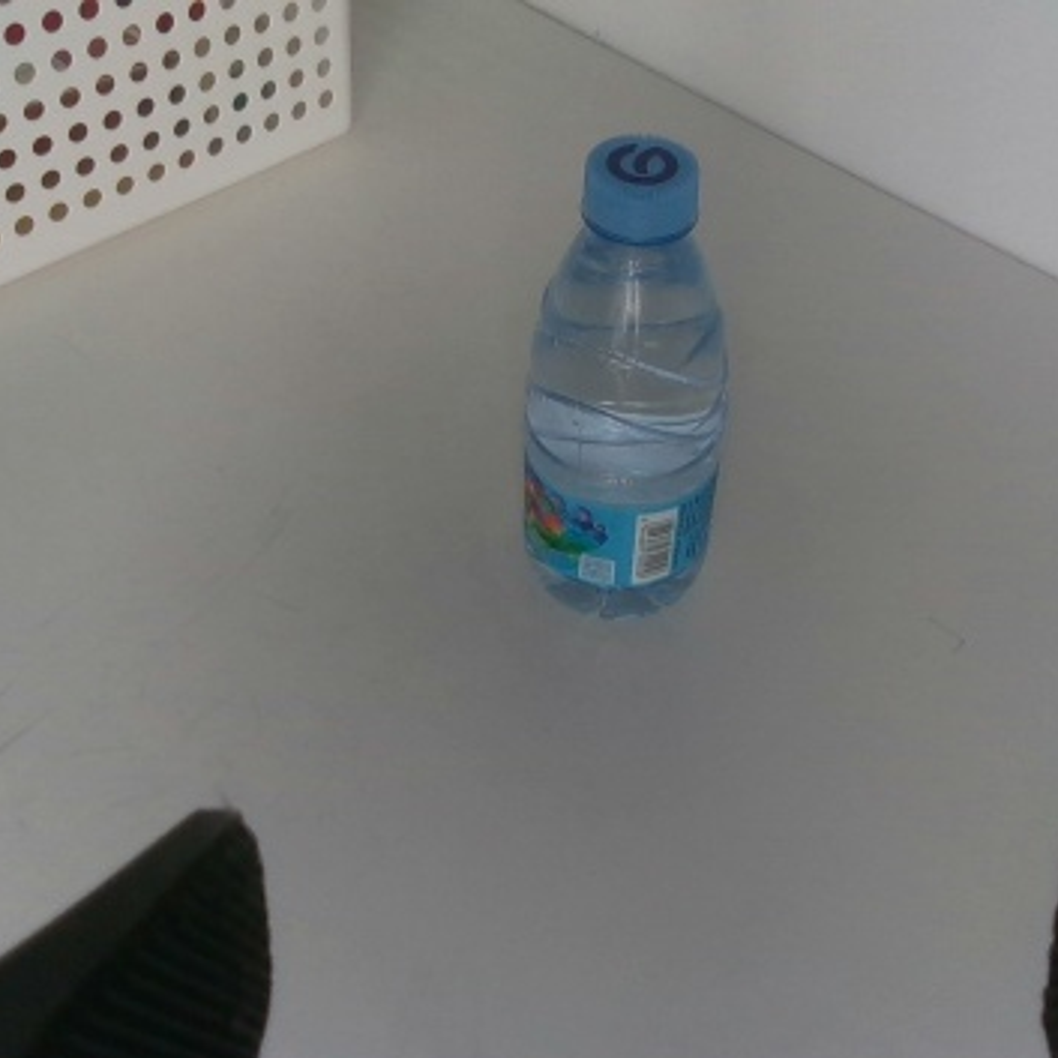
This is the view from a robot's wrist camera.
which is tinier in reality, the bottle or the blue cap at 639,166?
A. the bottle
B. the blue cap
B. the blue cap
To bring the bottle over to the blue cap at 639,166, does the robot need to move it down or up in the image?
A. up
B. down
A. up
